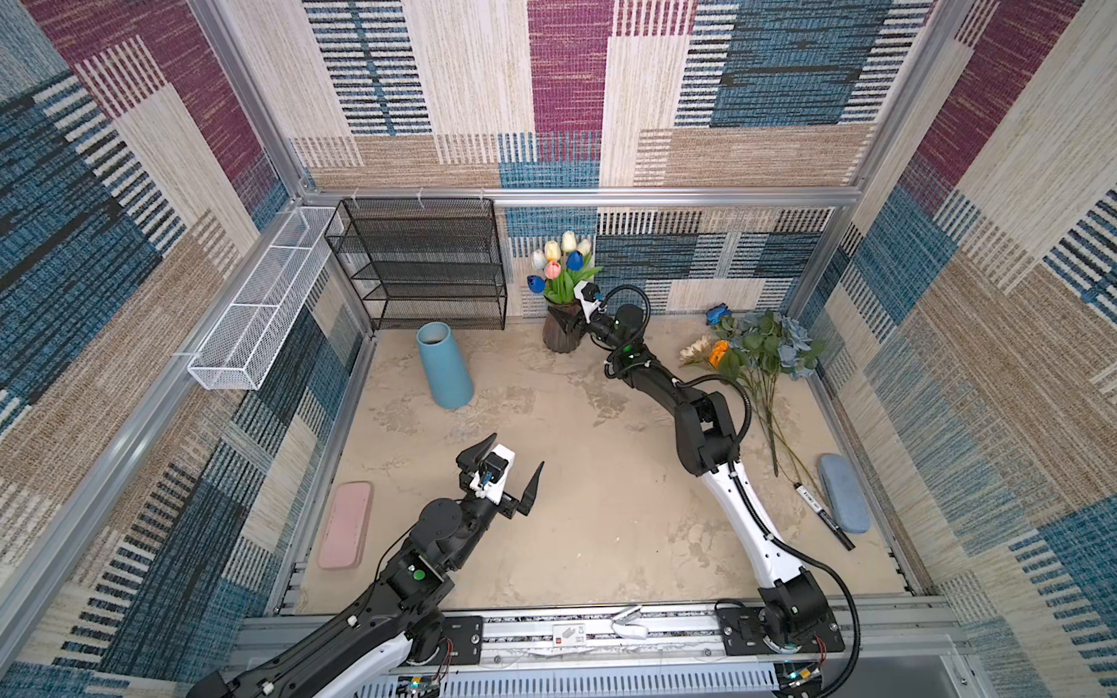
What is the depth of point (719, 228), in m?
1.086
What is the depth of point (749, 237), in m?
1.105
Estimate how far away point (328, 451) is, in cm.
103.3
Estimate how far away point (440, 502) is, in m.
0.597
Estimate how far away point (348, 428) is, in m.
1.025
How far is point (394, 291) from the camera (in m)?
1.162
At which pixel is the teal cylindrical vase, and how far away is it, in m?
(447, 371), 0.966 m
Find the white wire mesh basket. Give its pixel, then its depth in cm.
(299, 252), 89.5 cm
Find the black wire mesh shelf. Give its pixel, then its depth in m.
(412, 264), 1.130 m
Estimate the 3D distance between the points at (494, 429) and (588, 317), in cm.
33.5
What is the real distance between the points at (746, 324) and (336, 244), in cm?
98.2
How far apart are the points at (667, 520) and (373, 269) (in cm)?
90.2
